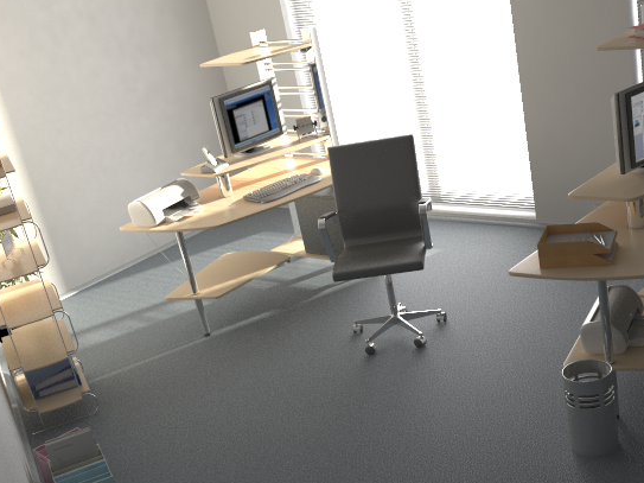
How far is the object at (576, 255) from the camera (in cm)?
457.5
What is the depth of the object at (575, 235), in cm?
455.0
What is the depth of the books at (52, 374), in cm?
588.0
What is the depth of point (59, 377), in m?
5.87
